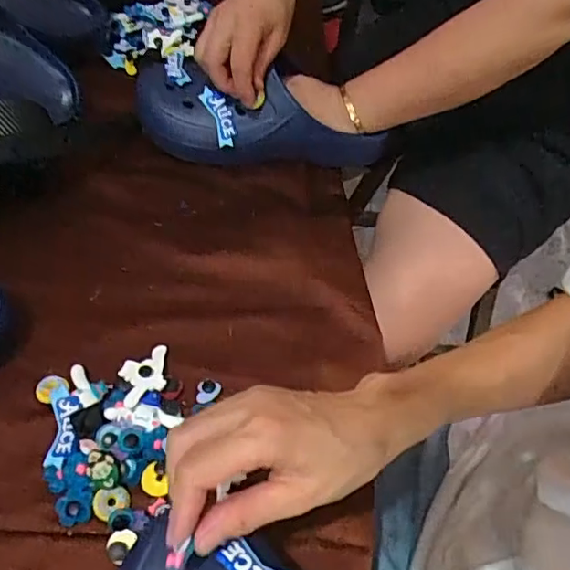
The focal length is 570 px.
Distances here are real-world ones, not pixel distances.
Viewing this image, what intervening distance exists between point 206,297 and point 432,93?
0.982 ft

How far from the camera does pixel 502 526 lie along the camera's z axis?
1.343ft

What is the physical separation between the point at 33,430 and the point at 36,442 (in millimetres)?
10

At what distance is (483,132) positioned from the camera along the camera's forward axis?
62.2cm

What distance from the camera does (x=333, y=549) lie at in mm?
402

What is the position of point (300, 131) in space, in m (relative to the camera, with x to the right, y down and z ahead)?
(0.017, -0.161, 0.600)

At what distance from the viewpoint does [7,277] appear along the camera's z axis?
0.49 metres

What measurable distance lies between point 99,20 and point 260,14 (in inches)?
11.47

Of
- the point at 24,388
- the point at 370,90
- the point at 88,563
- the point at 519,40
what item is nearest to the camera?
the point at 88,563

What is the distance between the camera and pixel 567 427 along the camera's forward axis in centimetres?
44.4

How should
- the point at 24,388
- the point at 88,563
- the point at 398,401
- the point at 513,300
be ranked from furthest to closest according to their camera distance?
1. the point at 513,300
2. the point at 24,388
3. the point at 88,563
4. the point at 398,401

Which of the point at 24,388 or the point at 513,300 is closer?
the point at 24,388

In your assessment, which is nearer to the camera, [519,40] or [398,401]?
[398,401]

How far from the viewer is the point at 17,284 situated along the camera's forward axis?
48.9 centimetres

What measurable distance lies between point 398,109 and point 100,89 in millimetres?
349

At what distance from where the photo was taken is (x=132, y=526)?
38.8 cm

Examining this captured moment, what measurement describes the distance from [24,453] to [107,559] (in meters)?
0.10

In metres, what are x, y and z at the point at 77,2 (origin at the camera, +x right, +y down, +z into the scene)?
(-0.261, -0.356, 0.716)

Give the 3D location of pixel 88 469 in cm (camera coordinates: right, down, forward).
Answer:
(-13.5, 12.7, 39.2)

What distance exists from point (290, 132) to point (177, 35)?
27.3 centimetres

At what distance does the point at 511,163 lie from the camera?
0.66 m

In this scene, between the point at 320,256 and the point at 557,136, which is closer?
the point at 320,256

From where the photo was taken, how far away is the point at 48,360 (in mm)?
468
